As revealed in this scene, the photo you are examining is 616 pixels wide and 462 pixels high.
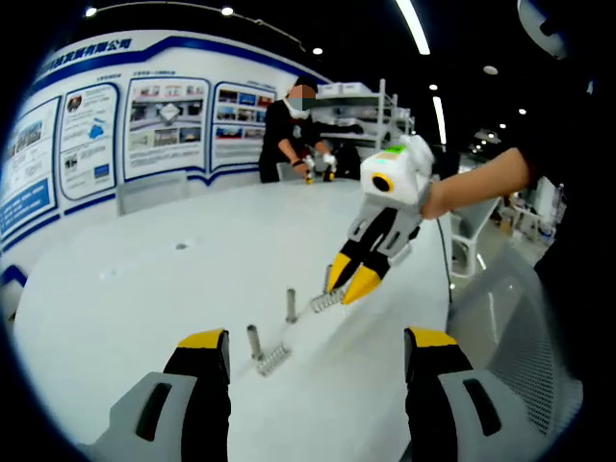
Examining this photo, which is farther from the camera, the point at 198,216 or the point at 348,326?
the point at 198,216

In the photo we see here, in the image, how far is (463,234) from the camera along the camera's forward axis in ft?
3.251

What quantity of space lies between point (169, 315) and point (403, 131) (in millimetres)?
3748

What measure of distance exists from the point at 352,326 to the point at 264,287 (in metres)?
0.173

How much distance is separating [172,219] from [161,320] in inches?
20.82

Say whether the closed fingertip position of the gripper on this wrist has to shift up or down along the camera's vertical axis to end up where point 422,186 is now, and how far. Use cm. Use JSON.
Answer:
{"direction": "up", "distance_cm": 11.2}

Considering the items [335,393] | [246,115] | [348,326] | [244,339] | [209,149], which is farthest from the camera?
[246,115]

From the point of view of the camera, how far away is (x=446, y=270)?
44.0 cm

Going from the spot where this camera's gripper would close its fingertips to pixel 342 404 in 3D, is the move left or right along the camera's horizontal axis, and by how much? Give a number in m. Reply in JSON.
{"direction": "right", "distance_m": 0.029}

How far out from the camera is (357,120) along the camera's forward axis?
223.3 cm

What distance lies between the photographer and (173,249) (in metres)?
0.443

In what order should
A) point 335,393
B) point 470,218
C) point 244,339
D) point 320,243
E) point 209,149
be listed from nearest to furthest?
point 335,393, point 244,339, point 320,243, point 470,218, point 209,149

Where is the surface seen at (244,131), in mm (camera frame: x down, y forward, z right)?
(-1292, 2187, -841)

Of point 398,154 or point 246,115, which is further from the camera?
point 246,115

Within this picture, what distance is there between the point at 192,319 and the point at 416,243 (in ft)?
2.058

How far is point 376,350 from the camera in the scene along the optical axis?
0.242m

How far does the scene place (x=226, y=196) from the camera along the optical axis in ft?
3.188

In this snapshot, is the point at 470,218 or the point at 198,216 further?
the point at 470,218

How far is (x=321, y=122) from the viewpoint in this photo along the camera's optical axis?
2.452 m

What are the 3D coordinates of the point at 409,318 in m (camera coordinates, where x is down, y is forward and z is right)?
(0.139, 0.299, 0.164)

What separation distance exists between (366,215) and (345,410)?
238 millimetres

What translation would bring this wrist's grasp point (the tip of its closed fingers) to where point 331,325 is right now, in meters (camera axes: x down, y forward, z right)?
(0.077, 0.170, 0.024)

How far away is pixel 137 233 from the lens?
507 mm

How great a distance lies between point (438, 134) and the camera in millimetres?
3723

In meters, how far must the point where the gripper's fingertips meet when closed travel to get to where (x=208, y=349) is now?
0.066

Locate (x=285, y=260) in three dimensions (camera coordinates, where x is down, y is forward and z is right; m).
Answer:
(0.055, 0.453, -0.062)

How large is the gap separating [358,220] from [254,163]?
2.554 meters
